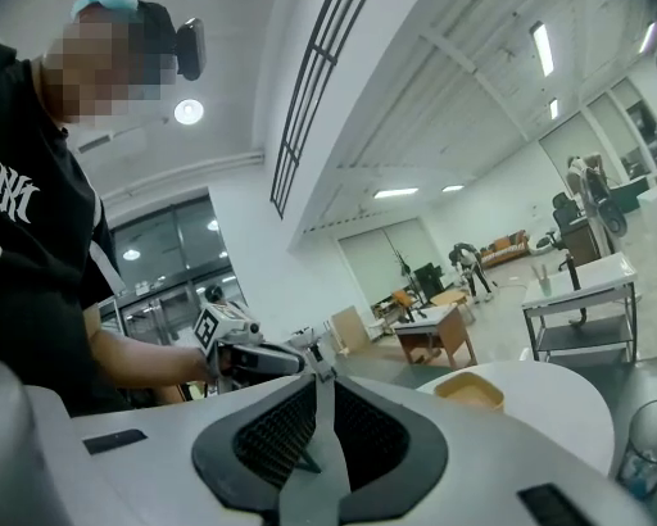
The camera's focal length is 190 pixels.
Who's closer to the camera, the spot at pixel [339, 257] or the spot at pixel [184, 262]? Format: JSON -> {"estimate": "spot at pixel [184, 262]"}
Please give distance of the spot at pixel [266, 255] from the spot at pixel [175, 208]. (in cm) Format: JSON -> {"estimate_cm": 242}
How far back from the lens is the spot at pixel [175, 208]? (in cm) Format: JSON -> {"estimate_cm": 359}
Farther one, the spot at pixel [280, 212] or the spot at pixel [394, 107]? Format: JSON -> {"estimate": "spot at pixel [280, 212]"}
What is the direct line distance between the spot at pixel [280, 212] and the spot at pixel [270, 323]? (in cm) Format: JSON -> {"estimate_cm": 229}
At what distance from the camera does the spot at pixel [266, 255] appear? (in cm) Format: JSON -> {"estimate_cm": 375}
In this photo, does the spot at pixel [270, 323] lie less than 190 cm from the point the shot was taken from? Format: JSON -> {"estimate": false}
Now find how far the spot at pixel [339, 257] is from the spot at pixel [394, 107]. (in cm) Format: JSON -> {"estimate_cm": 306}
